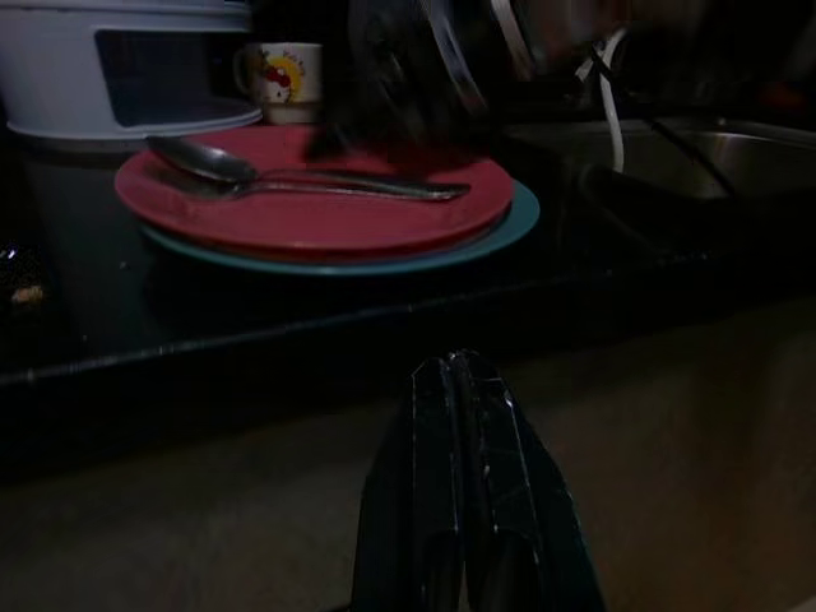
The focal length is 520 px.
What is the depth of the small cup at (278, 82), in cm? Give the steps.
Real span ≈ 7.6 cm
Opposite edges: (251, 82), (321, 82)
Apparent span = 321 - 251 = 70 px
Depth = focal length × real span / apparent span = 520 × 7.6 / 70 = 56.5 cm
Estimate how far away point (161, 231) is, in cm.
22.8
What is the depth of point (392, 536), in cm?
6.7
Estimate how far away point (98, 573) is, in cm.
25.0
